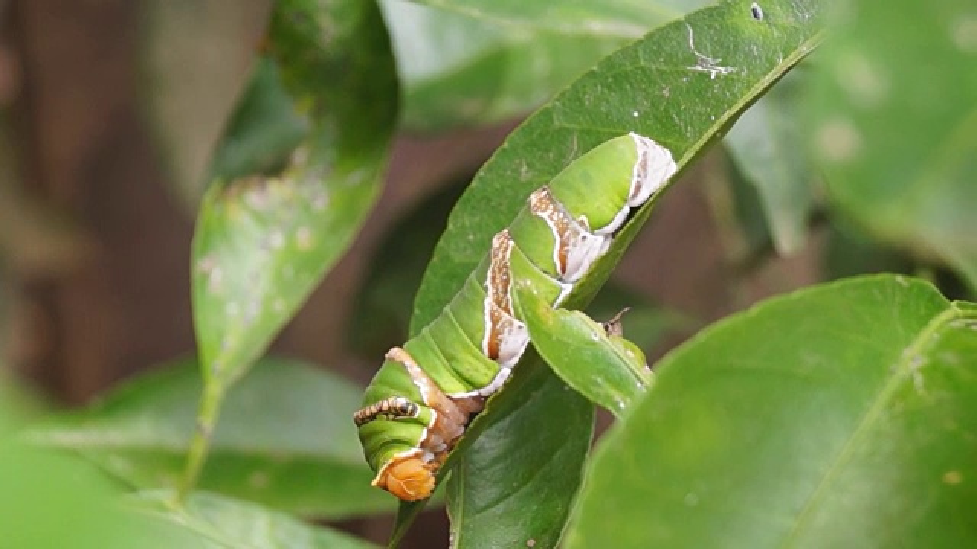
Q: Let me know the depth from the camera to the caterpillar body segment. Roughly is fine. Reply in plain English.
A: The caterpillar body segment has a depth from the camera of 17 cm.
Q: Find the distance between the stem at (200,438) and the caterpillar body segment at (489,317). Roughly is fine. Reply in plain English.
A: Between the stem at (200,438) and the caterpillar body segment at (489,317), the distance is 5 cm.
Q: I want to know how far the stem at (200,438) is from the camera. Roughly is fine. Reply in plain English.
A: The estimated depth of the stem at (200,438) from the camera is 20 cm.
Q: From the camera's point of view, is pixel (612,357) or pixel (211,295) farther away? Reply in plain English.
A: Between pixel (211,295) and pixel (612,357), the one lying at greater depth is pixel (211,295).
